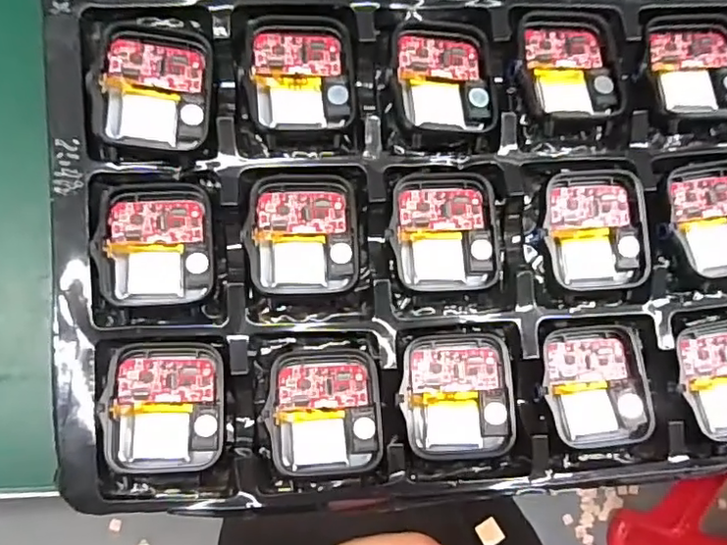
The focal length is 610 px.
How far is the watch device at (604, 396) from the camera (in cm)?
21.4
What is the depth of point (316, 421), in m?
0.201
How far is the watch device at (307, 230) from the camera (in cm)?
21.0
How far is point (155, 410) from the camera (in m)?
0.196
